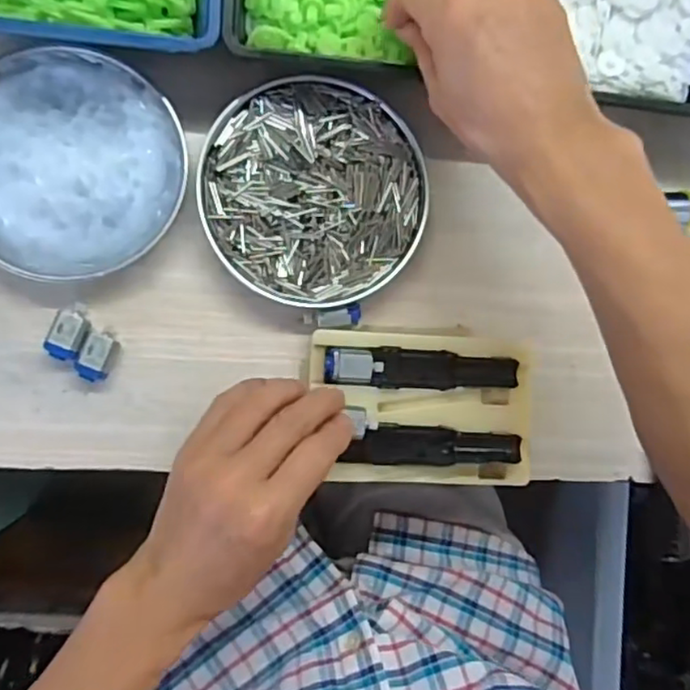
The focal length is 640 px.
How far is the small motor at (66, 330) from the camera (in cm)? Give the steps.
Edge pixels: (79, 308), (55, 358)
Actual span ≈ 3.2 cm
Span in the image = √((79 − 55)² + (358 − 308)²) = 55 px
Distance from the camera = focal length × actual span ÷ span in the image = 640 × 3.2 ÷ 55 = 37.2 cm
